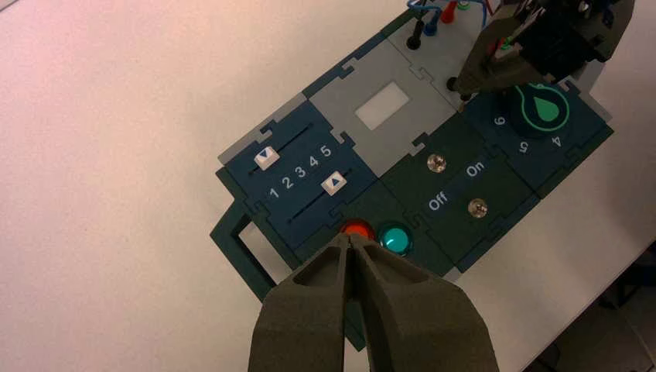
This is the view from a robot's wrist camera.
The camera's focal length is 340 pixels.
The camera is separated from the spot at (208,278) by 36.8 cm.
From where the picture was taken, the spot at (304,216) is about 29.3 cm away.
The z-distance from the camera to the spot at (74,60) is 41.4 cm.
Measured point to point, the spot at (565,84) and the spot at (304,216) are 27.6 cm apart.
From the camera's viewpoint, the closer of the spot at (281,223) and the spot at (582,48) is the spot at (582,48).
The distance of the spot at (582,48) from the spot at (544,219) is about 25.6 cm.
